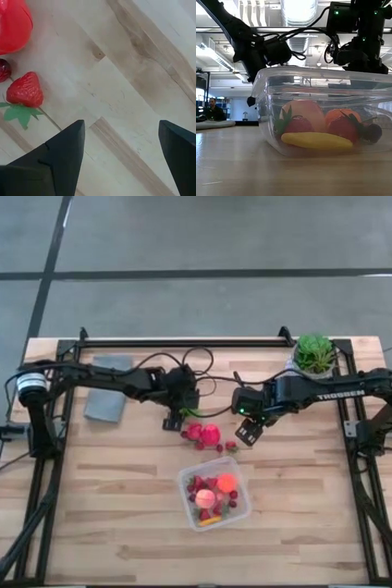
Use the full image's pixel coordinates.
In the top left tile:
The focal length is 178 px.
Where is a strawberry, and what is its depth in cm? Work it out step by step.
Location: (26, 90)
Opposite edges: (24, 74), (24, 105)
Span in the image = 105 − 74 = 31 px
Physical span ≈ 2.9 cm
Depth = focal length × physical span / span in the image = 178 × 2.9 / 31 = 16.7 cm
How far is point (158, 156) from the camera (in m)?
0.194
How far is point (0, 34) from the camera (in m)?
0.133
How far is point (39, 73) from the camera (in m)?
0.178
